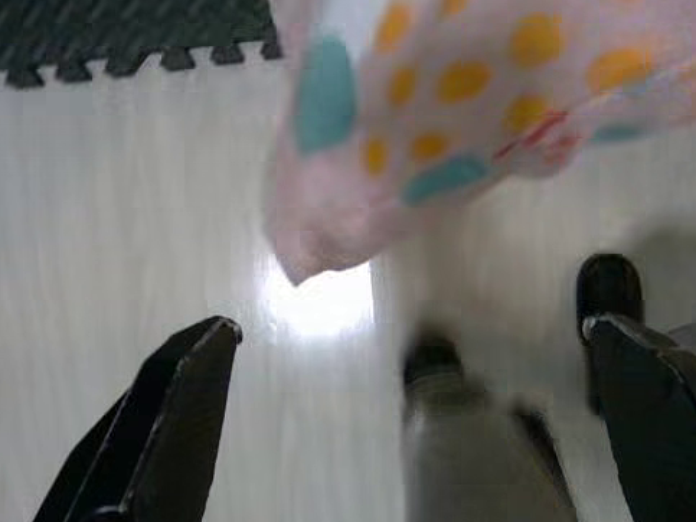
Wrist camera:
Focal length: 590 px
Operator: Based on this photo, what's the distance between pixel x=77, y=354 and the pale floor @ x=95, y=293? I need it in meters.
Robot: about 0.071 metres
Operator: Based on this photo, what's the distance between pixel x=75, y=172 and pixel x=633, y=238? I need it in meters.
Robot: about 0.593 metres
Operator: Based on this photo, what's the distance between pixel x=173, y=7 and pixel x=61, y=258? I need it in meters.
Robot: about 0.291 metres
